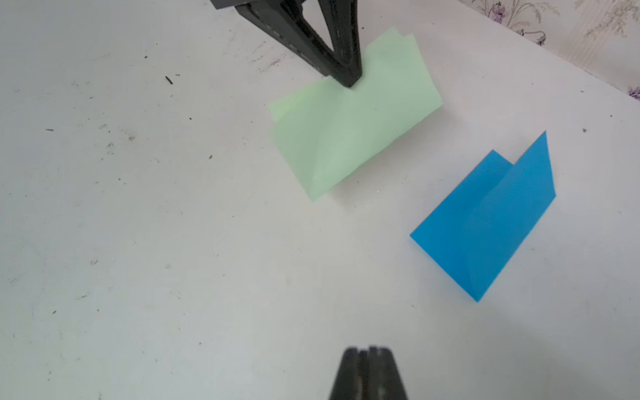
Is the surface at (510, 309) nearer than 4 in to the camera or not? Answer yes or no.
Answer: no
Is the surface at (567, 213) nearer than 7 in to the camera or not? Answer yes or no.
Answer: no
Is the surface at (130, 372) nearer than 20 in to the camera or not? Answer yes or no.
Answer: yes
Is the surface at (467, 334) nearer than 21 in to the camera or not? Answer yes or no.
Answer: yes
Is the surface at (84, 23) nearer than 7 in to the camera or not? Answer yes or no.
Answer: no
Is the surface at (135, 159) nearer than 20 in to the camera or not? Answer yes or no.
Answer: yes
